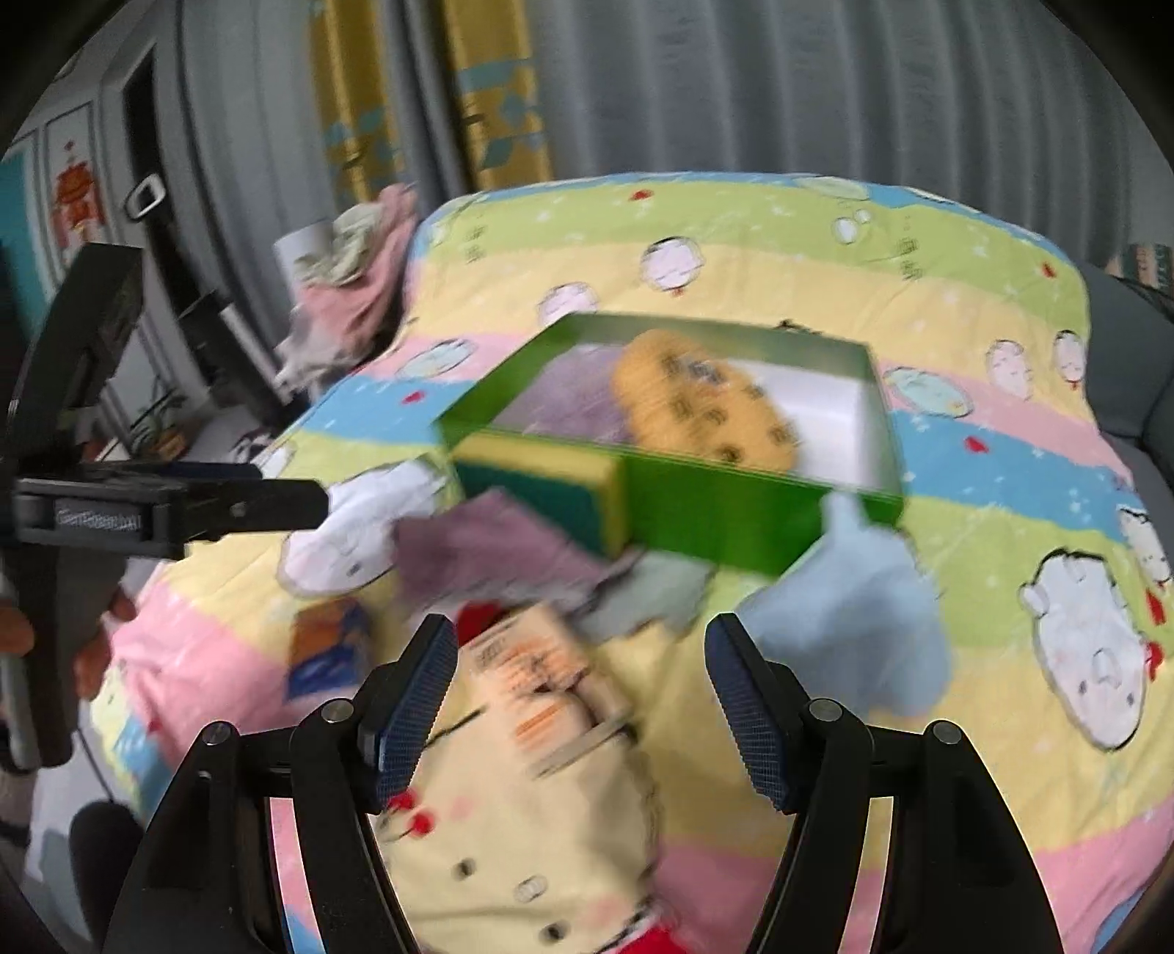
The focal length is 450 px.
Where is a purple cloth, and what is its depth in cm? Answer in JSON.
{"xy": [486, 548], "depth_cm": 22.6}
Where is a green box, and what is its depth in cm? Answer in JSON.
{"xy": [756, 521], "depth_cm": 21.5}
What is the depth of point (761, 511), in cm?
20.9
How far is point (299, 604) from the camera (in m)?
0.28
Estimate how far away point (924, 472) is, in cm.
27.8
